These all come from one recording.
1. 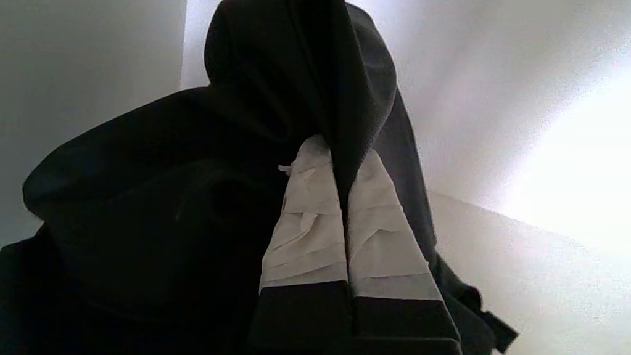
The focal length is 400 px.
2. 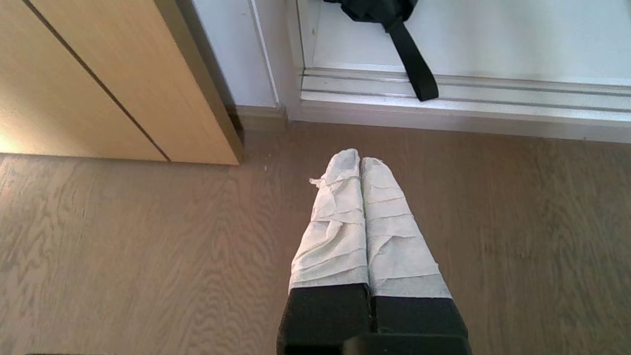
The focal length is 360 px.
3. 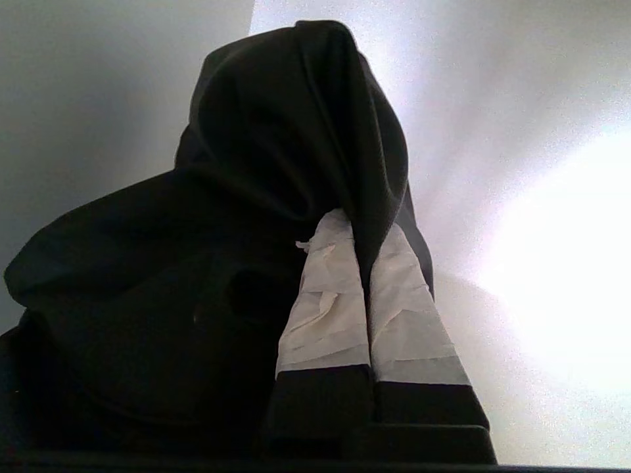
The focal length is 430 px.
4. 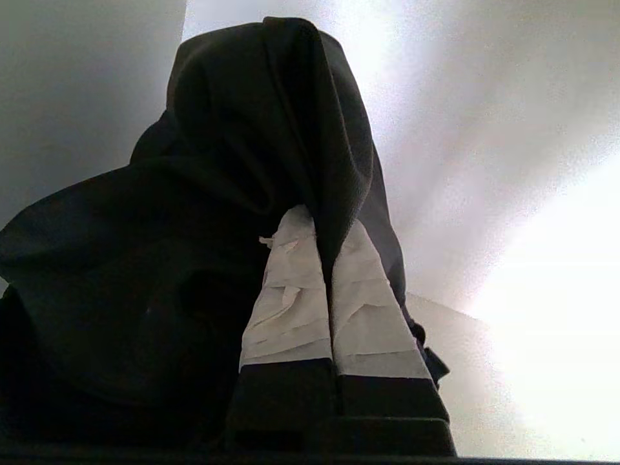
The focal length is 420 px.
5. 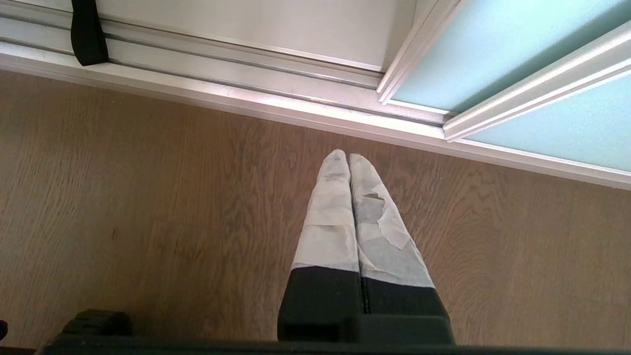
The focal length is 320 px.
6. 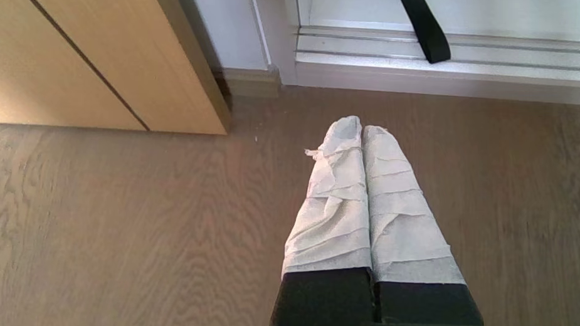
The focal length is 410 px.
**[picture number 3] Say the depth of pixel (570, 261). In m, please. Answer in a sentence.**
The z-distance from the camera to pixel (570, 261) is 0.509 metres.

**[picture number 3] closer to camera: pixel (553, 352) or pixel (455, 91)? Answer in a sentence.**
Between pixel (553, 352) and pixel (455, 91), the lens is nearest to pixel (455, 91).

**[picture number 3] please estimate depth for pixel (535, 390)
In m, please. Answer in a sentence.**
The camera's distance to pixel (535, 390) comes out to 0.482 metres.

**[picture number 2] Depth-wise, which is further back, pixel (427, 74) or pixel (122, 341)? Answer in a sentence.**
Between pixel (427, 74) and pixel (122, 341), the greater distance from the camera belongs to pixel (427, 74).

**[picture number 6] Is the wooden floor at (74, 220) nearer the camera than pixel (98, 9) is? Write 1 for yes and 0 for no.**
0

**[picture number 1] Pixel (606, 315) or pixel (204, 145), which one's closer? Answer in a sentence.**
The nearer to the camera, of pixel (204, 145) and pixel (606, 315), is pixel (204, 145).

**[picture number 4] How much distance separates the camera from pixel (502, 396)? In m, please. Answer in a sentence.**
The range from the camera to pixel (502, 396) is 0.425 metres.

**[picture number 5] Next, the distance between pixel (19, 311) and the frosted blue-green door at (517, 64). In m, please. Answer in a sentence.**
From pixel (19, 311) to the frosted blue-green door at (517, 64) it is 0.891 metres.

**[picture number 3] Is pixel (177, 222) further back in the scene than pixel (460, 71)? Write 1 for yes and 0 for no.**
0

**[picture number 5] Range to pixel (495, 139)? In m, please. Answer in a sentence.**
From where the picture was taken, pixel (495, 139) is about 0.503 metres away.

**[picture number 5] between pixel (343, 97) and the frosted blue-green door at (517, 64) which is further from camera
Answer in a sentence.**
Comparing pixel (343, 97) with the frosted blue-green door at (517, 64), the object at greater depth is pixel (343, 97).

